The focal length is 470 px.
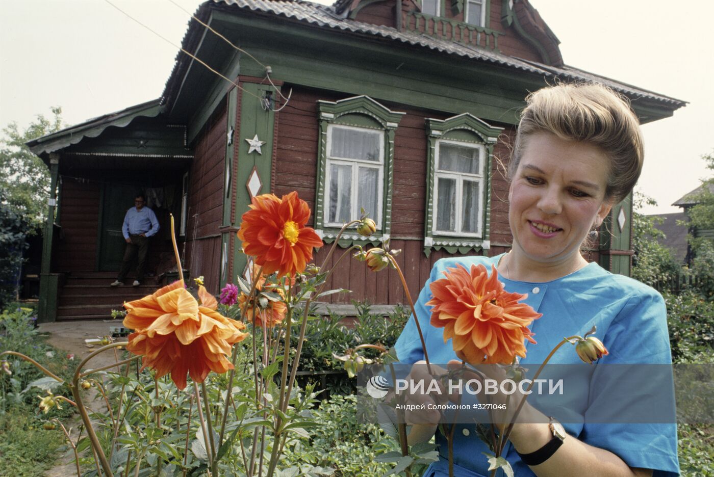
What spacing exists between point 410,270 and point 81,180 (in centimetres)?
782

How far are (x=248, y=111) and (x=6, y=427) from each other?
146 inches

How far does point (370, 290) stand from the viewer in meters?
6.10

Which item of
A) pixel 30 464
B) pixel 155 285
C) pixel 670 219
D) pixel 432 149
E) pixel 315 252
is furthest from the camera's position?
pixel 670 219

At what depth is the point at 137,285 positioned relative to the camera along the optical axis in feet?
29.3

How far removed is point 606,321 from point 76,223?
1133 cm

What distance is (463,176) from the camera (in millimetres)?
6762

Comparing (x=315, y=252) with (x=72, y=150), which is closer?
(x=315, y=252)

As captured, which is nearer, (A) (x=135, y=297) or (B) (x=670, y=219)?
(A) (x=135, y=297)

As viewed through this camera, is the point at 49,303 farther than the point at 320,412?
Yes

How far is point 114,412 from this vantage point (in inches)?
60.3

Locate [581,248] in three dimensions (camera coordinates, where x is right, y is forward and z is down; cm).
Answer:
(72, 152, 3)

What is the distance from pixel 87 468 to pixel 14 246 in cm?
878

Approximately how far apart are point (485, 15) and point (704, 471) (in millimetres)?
7004

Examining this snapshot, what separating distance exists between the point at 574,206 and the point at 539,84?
264 inches

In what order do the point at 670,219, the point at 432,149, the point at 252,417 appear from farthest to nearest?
1. the point at 670,219
2. the point at 432,149
3. the point at 252,417

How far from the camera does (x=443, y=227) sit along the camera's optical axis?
6.71 metres

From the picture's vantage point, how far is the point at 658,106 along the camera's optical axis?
7602 millimetres

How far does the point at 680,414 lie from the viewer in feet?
13.6

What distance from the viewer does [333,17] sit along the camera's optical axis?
6.70 m

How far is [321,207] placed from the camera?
5820 millimetres

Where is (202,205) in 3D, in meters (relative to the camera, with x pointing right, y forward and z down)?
(-2.60, 7.92, -0.55)

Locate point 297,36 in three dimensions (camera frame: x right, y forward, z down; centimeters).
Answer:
(-69, 547, -234)
